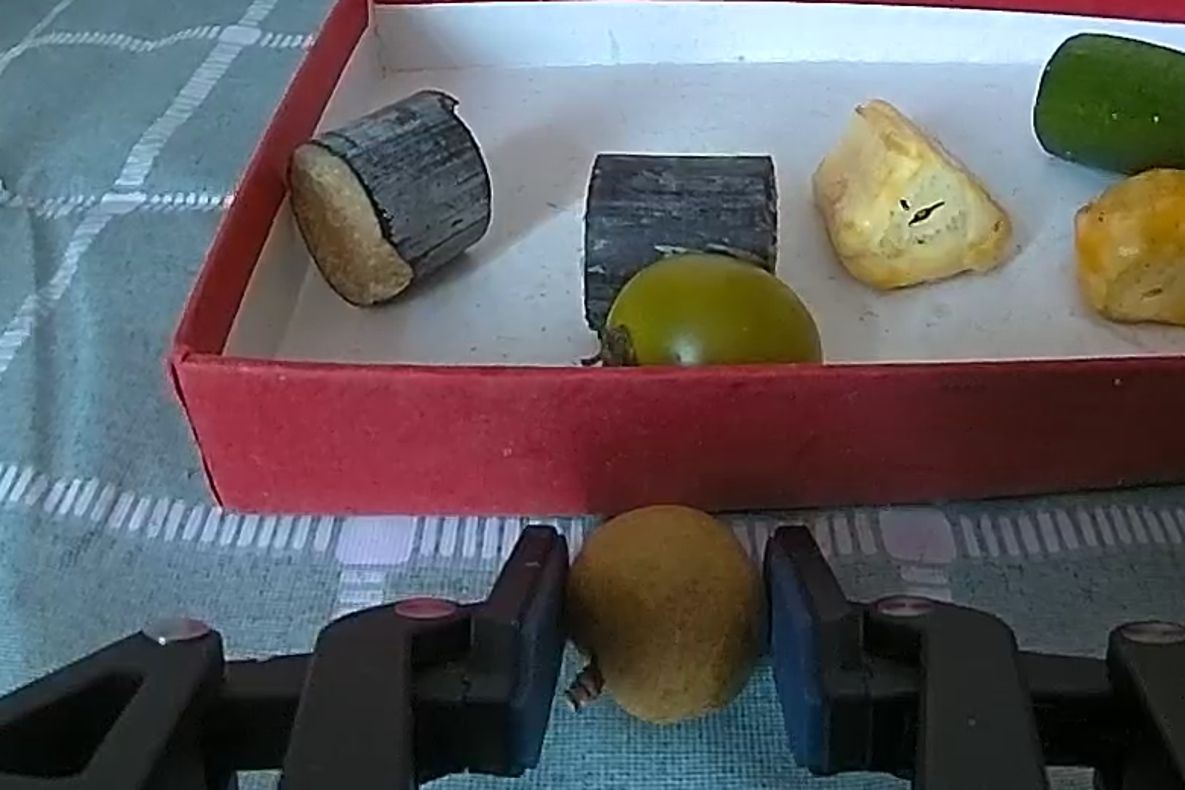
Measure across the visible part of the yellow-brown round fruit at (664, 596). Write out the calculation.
True size ~ 2.9 cm
Endpoints: (664, 505), (664, 725)
Apparent size = 725 - 505 = 220 px
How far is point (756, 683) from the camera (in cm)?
15.7
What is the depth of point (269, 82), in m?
0.322
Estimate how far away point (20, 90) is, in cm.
31.9
